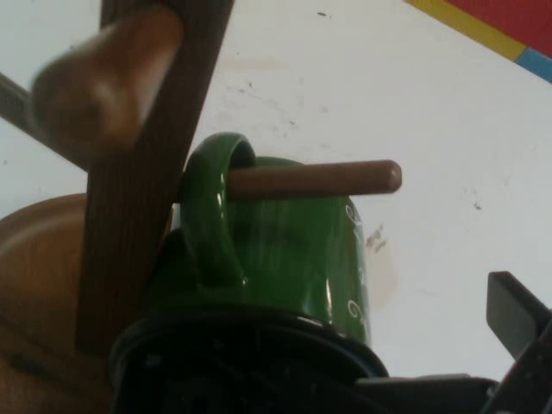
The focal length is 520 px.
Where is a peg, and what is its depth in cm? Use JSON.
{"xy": [319, 180], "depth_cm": 13.8}
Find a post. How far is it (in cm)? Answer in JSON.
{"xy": [147, 172], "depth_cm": 13.2}
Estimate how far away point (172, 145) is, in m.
0.124
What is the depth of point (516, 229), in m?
0.403
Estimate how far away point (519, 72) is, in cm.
53.6
